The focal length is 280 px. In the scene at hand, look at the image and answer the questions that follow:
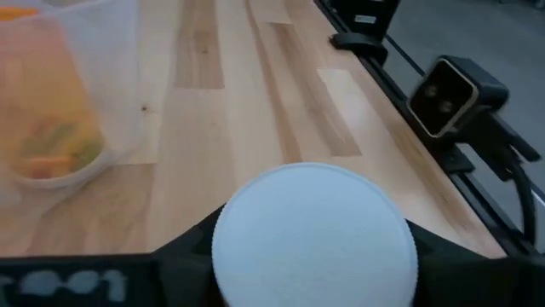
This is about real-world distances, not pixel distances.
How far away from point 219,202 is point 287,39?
0.234 meters

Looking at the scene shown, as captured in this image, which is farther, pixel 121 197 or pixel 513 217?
pixel 513 217

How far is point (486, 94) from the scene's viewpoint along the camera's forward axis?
17.0cm

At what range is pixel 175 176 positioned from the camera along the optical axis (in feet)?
0.526

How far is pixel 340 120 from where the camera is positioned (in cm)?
22.5

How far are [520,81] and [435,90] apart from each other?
2.796 m

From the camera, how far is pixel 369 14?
57.7 centimetres

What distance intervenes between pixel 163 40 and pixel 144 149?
151 mm

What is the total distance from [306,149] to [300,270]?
0.142 metres

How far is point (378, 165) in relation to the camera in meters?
0.195

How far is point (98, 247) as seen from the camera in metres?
0.126

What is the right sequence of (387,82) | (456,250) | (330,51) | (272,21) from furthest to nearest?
1. (272,21)
2. (330,51)
3. (387,82)
4. (456,250)

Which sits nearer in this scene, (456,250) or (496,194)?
(456,250)

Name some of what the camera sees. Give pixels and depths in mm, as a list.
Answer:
- white cap (314, 236): 60 mm

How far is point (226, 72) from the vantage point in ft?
0.813

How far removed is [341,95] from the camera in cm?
25.1

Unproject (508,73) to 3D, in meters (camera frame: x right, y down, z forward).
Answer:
(1.957, -0.692, 2.280)

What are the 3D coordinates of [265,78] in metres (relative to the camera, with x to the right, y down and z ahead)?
(-0.009, -0.072, 0.252)
